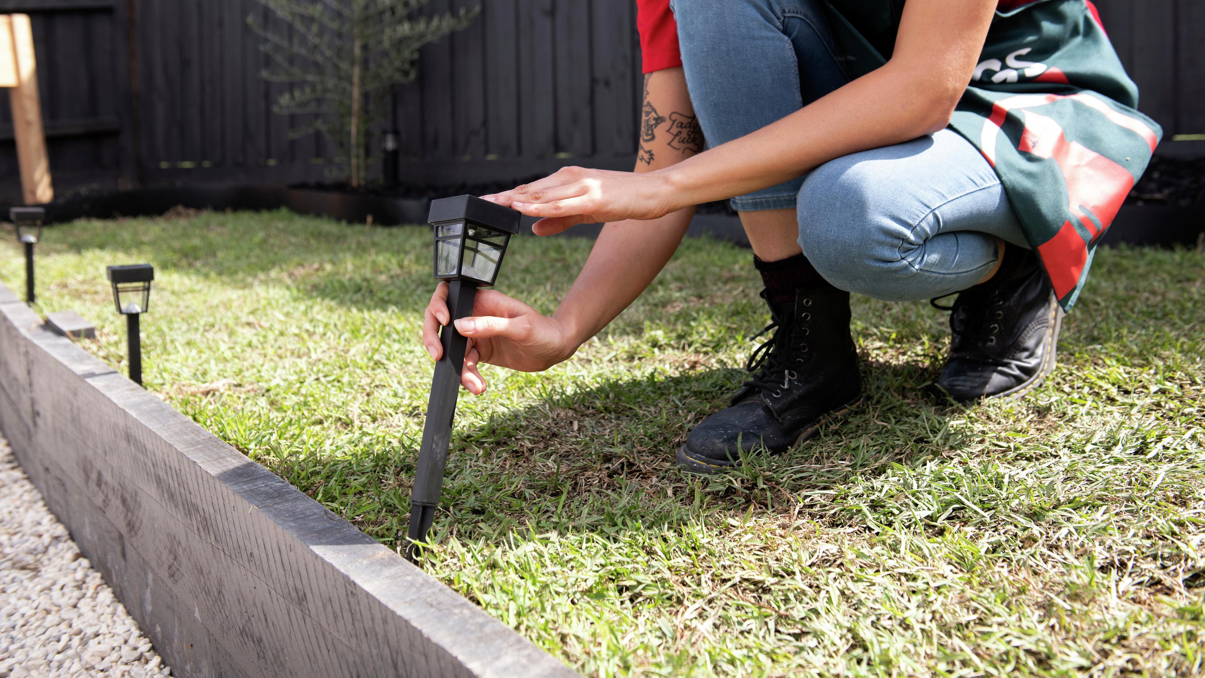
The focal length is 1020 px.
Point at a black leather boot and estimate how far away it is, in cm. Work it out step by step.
Location: (786, 384)
Edges: (706, 471), (848, 293)
Size in the image = √((848 − 706)² + (471 − 293)²) = 228 px
Physical size ≈ 25.6 cm
Distance = focal length × physical size ÷ size in the image = 1020 × 25.6 ÷ 228 = 114.5 cm
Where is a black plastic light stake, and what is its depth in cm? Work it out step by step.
Location: (464, 275)
Edges: (413, 557), (479, 199)
Size in the image = √((479 − 413)² + (557 − 199)²) = 364 px
Physical size ≈ 31.6 cm
Distance = focal length × physical size ÷ size in the image = 1020 × 31.6 ÷ 364 = 88.5 cm
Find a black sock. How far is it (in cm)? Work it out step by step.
Location: (788, 277)
Edges: (762, 277), (831, 286)
Size in the image = √((831 − 762)² + (286 − 277)²) = 70 px
Physical size ≈ 8.0 cm
Distance = focal length × physical size ÷ size in the image = 1020 × 8.0 ÷ 70 = 116.6 cm
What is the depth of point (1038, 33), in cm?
112.1
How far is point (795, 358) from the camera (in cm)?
115.0
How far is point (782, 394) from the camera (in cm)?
114.1
